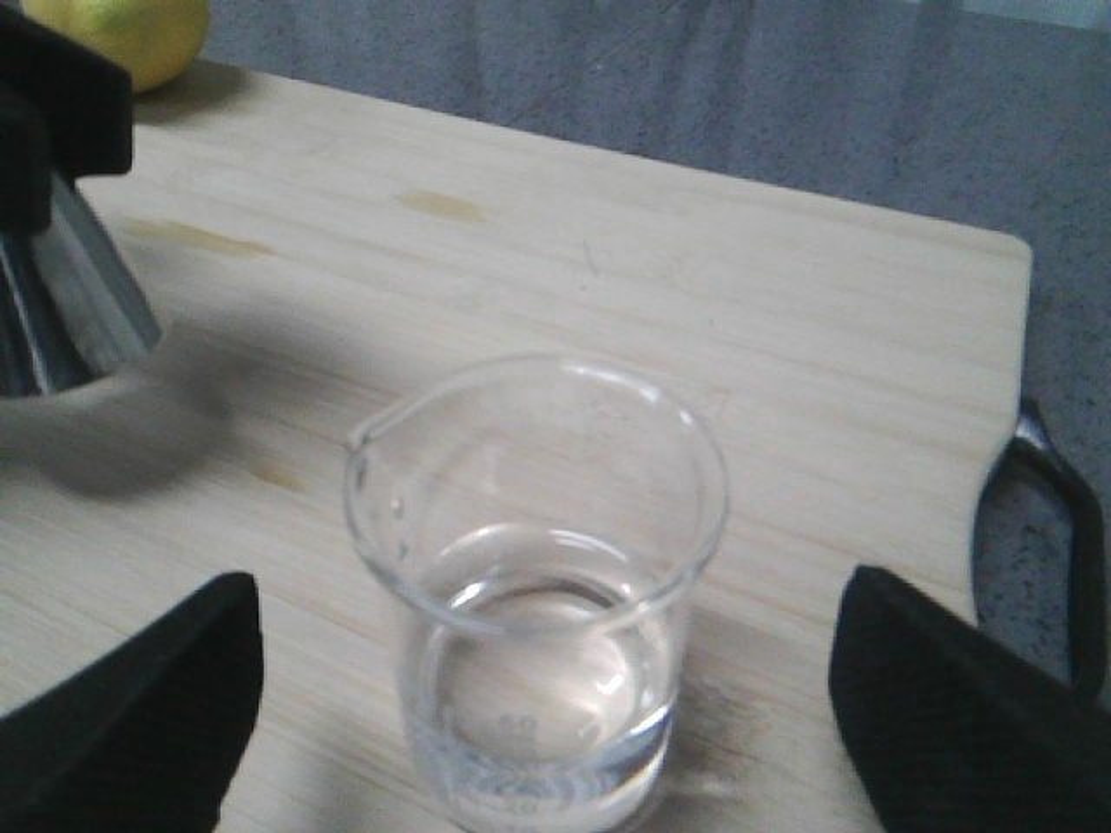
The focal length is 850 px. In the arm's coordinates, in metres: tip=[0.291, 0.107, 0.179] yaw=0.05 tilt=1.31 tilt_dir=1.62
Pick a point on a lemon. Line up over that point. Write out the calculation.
Lemon: pixel (151, 35)
Spot straight below the gripper: (572, 770)
Error right in the image ≈ -0.147 m
Error up in the image ≈ 0.266 m
Image right, in the arm's axes = (cos(yaw), sin(yaw)) = (cos(0.05), sin(0.05)) = (0.999, 0.050)
Image up, in the arm's axes = (-sin(yaw), cos(yaw)) = (-0.050, 0.999)
Move = error right × image right + error up × image up = -0.147 × (0.999, 0.050) + 0.266 × (-0.050, 0.999) = (-0.160, 0.258) m
Target = tip + move = (0.291, 0.107) + (-0.160, 0.258) = (0.131, 0.365) m
Length of the move = √((-0.160)² + 0.258²) = 0.304 m
Lined up to begin with (within 0.02 m)? 0.304 ≥ 0.02, so no
